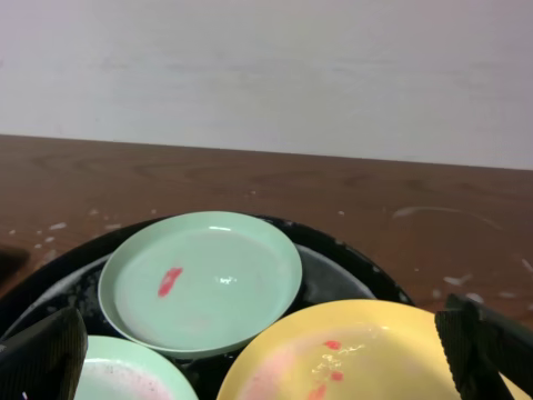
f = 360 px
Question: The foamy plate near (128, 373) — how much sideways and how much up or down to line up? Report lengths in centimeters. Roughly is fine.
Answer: 9 left and 15 down

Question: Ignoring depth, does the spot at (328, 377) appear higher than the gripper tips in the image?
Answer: no

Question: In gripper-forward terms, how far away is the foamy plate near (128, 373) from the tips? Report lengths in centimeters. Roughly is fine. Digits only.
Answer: 11

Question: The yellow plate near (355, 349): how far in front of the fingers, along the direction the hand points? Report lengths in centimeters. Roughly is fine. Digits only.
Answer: 13

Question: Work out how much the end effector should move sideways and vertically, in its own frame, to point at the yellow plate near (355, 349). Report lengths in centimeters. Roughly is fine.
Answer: 8 right and 15 down

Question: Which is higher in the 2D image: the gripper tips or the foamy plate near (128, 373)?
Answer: the gripper tips

